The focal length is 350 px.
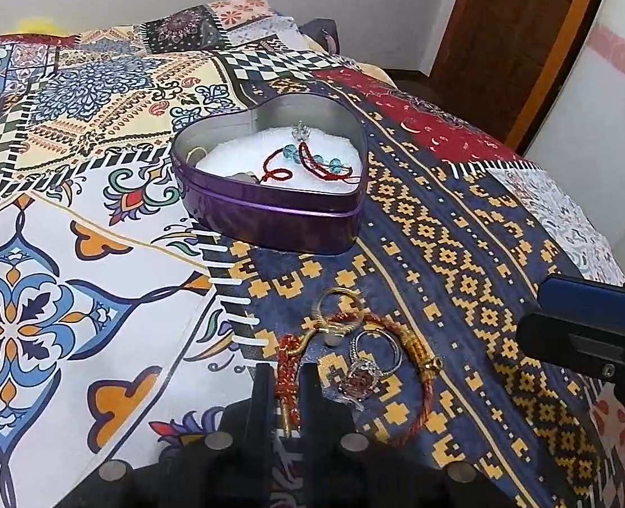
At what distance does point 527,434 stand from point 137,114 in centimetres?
29.3

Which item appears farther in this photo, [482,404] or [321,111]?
[321,111]

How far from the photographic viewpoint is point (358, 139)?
0.17 metres

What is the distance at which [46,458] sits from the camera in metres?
0.07

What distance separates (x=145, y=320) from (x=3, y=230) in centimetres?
10.6

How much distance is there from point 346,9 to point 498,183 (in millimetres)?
1663

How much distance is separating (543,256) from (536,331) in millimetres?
87

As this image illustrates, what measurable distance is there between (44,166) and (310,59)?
1.018 feet

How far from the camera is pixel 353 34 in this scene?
154.1cm

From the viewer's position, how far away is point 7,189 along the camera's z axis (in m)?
0.15

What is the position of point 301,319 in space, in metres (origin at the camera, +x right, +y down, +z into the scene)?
(-0.004, 0.027, 0.138)

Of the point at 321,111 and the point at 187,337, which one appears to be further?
the point at 321,111

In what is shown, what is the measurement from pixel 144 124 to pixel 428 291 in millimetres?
207

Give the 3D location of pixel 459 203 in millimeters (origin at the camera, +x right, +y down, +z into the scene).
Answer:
(86, -31, 189)

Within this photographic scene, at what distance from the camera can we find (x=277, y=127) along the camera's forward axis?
19.4 centimetres

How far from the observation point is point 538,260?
16.6cm

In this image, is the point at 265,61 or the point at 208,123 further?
the point at 265,61

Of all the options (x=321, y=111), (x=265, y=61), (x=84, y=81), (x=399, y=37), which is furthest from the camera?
(x=399, y=37)

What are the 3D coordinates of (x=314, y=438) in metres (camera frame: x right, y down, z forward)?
(0.001, 0.046, 0.078)

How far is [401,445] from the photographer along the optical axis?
106 mm

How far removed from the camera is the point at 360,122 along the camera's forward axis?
178 millimetres

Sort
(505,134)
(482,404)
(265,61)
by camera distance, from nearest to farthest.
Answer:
(482,404) < (265,61) < (505,134)

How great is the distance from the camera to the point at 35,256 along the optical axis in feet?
0.43
